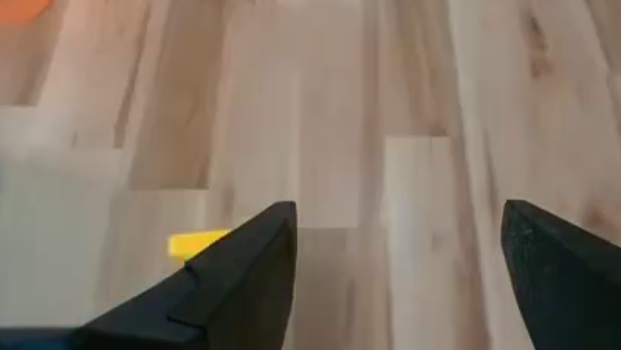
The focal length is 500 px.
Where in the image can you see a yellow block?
(197, 242)

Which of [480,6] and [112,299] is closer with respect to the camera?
[112,299]

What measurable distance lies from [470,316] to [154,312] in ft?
0.631

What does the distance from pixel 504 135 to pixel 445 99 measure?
37 millimetres

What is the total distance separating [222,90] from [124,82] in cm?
5.1

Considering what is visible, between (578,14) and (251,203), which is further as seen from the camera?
(578,14)

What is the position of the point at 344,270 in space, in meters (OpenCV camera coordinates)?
(0.016, 0.044, 0.235)

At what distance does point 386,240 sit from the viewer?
240 millimetres

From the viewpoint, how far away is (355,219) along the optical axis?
24.4cm

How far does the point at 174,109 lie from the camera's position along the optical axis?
0.267 m

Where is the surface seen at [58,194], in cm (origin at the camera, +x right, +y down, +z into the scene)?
(-11.9, 0.9, 25.1)

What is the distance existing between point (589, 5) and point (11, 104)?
336 mm

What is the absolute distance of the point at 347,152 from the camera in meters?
0.257

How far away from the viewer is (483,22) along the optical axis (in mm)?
288

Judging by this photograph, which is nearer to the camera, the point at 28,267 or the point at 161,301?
the point at 161,301

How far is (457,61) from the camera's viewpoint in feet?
0.912

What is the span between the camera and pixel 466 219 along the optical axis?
243 mm

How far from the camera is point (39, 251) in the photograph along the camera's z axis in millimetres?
241
